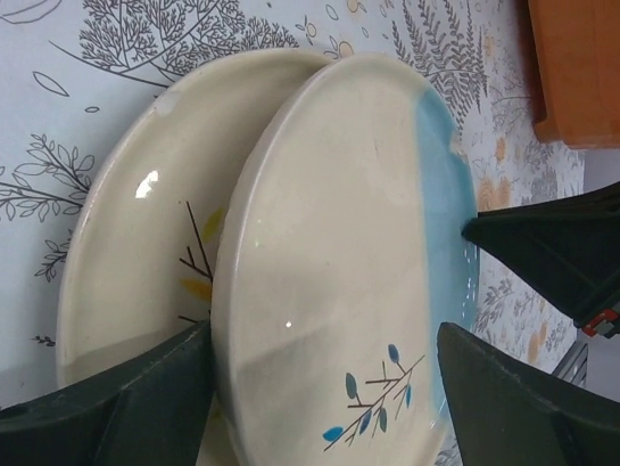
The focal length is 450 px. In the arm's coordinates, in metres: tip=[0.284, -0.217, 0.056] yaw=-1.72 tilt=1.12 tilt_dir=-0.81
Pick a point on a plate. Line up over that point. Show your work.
Plate: pixel (346, 262)
Spot straight below the gripper: (282, 323)
Error right in the picture ≈ 0.038 m
Error up in the picture ≈ 0.021 m
Picture right, in the arm's axes = (cos(yaw), sin(yaw)) = (cos(-1.72), sin(-1.72)) = (-0.149, -0.989)
Picture up, in the arm's axes = (-sin(yaw), cos(yaw)) = (0.989, -0.149)
Move = error right × picture right + error up × picture up = 0.038 × (-0.149, -0.989) + 0.021 × (0.989, -0.149) = (0.015, -0.041) m
New position = tip + move = (0.284, -0.217) + (0.015, -0.041) = (0.299, -0.258) m
Length of the move = √(0.015² + (-0.041)²) = 0.044 m
Lined up already (within 0.02 m)? 0.044 ≥ 0.02, so no
